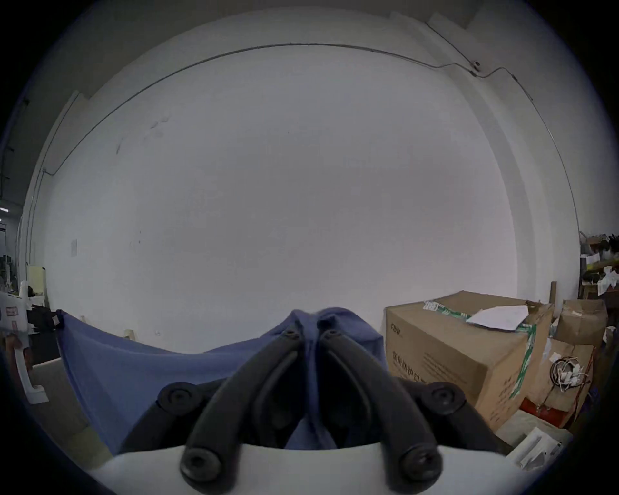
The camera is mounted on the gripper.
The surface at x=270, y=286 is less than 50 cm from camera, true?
Nope.
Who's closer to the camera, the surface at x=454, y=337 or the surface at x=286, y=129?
The surface at x=454, y=337.
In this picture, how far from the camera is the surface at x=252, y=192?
83.5 cm.
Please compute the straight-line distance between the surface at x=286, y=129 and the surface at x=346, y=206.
54.3 cm.
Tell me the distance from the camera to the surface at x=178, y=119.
86.7 cm.
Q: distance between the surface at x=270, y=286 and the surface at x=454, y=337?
73.8 cm.
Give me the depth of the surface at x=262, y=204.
83.2 cm.
